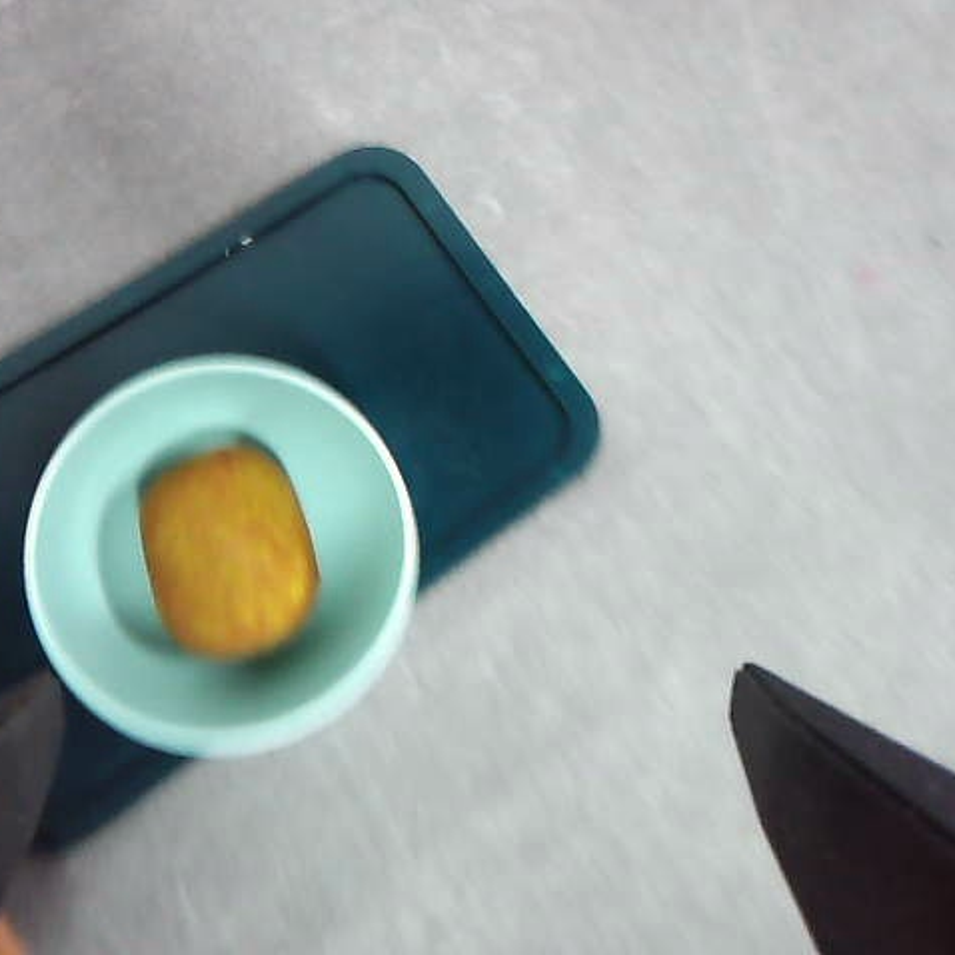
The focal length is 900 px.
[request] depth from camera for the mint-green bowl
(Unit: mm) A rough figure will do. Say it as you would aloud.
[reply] two hundred ninety millimetres
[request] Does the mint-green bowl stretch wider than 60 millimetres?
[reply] yep
